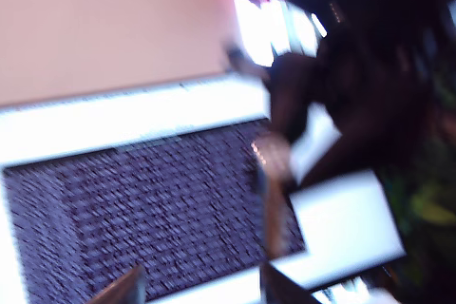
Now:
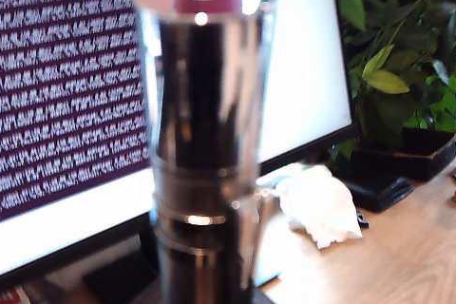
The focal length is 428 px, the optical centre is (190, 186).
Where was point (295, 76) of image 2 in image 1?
[339, 212]
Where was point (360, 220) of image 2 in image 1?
out of view
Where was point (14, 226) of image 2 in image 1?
out of view
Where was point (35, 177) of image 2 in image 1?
hidden
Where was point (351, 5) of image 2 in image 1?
hidden
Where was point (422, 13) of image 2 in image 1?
out of view
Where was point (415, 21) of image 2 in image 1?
out of view
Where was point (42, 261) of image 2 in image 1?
out of view
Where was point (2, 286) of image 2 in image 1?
out of view
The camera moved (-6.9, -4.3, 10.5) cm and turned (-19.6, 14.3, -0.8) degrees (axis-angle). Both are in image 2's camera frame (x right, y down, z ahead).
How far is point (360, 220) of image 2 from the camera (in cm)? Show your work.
Match in image 1: out of view, so can't triangulate
Depth ≈ 57.3 cm
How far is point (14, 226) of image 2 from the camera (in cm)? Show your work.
Match in image 1: out of view, so can't triangulate
Depth ≈ 36.6 cm
